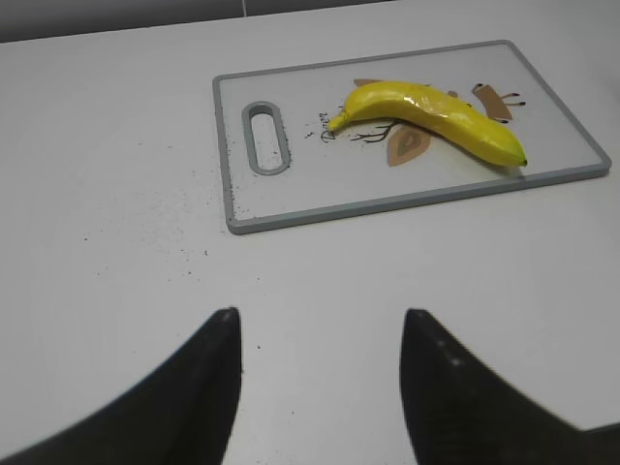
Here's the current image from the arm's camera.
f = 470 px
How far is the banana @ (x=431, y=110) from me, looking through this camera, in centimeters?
roughly 45.8 centimeters
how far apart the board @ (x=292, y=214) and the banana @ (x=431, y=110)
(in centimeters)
roughly 17.1 centimeters
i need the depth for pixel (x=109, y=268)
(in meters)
roughly 0.402 meters
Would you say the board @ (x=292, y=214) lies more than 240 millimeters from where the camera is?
yep
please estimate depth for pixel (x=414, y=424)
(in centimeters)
roughly 10.8 centimeters
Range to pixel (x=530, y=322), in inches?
roughly 13.9 inches
